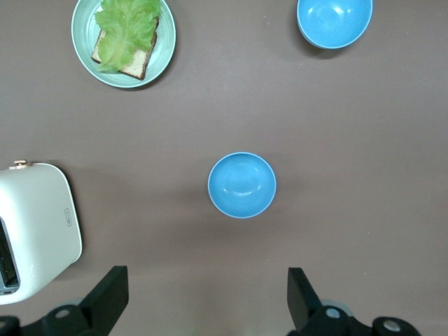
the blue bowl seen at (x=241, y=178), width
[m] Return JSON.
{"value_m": 0.136}

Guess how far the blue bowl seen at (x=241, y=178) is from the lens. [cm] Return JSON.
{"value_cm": 57.0}

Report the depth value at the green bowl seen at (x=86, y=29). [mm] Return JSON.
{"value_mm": 524}

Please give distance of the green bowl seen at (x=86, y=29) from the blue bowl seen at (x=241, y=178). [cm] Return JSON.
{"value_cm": 42.5}

